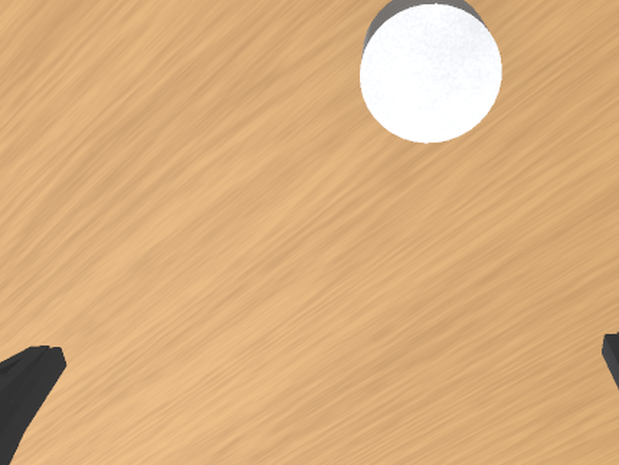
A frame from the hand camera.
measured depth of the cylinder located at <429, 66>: 16.3 cm
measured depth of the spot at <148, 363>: 25.3 cm
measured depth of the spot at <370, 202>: 20.8 cm
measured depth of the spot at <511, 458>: 26.1 cm
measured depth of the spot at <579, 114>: 18.6 cm
